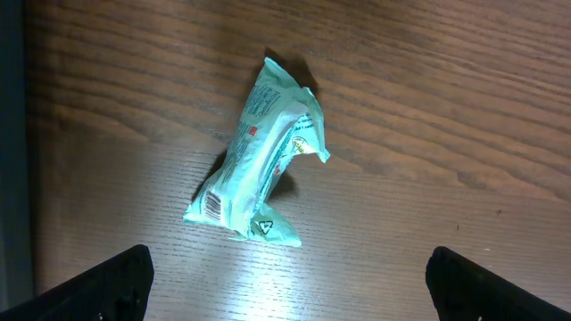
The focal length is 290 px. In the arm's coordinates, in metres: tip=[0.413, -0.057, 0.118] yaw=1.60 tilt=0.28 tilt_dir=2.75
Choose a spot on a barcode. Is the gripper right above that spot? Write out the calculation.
Barcode: pixel (212, 200)
Where the gripper would land: (270, 190)
Offset right in the image ≈ -0.036 m
Offset up in the image ≈ -0.009 m
Image right, in the arm's axes = (cos(yaw), sin(yaw)) = (cos(1.60), sin(1.60)) = (-0.029, 1.000)
Image up, in the arm's axes = (-sin(yaw), cos(yaw)) = (-1.000, -0.029)
Move = offset right · image right + offset up · image up = -0.036 · (-0.029, 1.000) + (-0.009) · (-1.000, -0.029) = (0.010, -0.036) m
Target = tip + move = (0.413, -0.057) + (0.010, -0.036) = (0.423, -0.093) m
Length of the move = √(0.010² + (-0.036)²) = 0.037 m
Lined up (within 0.02 m)? 0.037 ≥ 0.02, so no
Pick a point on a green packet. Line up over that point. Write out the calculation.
Green packet: pixel (280, 126)
Where the gripper would land: (270, 190)
Offset right in the image ≈ 0.006 m
Offset up in the image ≈ 0.038 m
Image right, in the arm's axes = (cos(yaw), sin(yaw)) = (cos(1.60), sin(1.60)) = (-0.029, 1.000)
Image up, in the arm's axes = (-sin(yaw), cos(yaw)) = (-1.000, -0.029)
Move = offset right · image right + offset up · image up = 0.006 · (-0.029, 1.000) + 0.038 · (-1.000, -0.029) = (-0.038, 0.005) m
Target = tip + move = (0.413, -0.057) + (-0.038, 0.005) = (0.375, -0.052) m
Length of the move = √((-0.038)² + 0.005²) = 0.038 m
Already lined up (within 0.02 m)? 0.038 ≥ 0.02, so no
